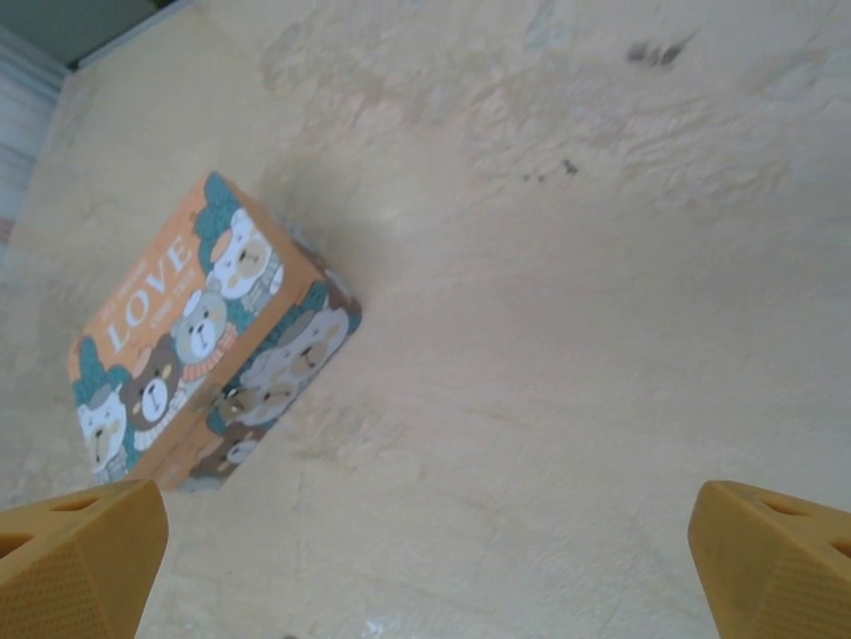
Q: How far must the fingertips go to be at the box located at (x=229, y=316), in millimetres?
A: 221 mm
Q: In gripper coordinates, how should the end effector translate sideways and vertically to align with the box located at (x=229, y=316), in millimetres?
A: left by 108 mm; down by 56 mm
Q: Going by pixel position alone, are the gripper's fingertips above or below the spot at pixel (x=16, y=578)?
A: above
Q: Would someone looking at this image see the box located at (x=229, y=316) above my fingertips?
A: yes
